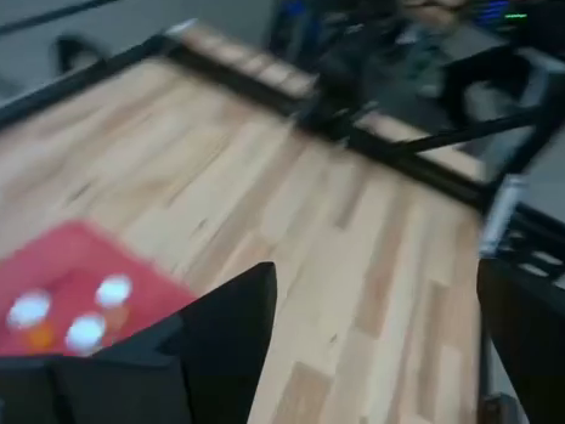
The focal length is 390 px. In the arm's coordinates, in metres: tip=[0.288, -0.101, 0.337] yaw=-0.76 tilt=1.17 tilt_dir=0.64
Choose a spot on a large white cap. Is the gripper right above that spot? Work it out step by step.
Large white cap: at (88, 327)
Where the gripper would land: below the picture
Error right in the picture ≈ -0.138 m
Error up in the picture ≈ 0.125 m
Picture right, in the arm's axes = (cos(yaw), sin(yaw)) = (cos(-0.76), sin(-0.76)) = (0.725, -0.689)
Picture up, in the arm's axes = (-sin(yaw), cos(yaw)) = (0.689, 0.725)
Move = error right × picture right + error up × picture up = -0.138 × (0.725, -0.689) + 0.125 × (0.689, 0.725) = (-0.014, 0.186) m
New position = tip + move = (0.288, -0.101) + (-0.014, 0.186) = (0.274, 0.085) m
Distance to move = √((-0.014)² + 0.186²) = 0.187 m
Lined up (within 0.02 m)? 0.187 ≥ 0.02, so no
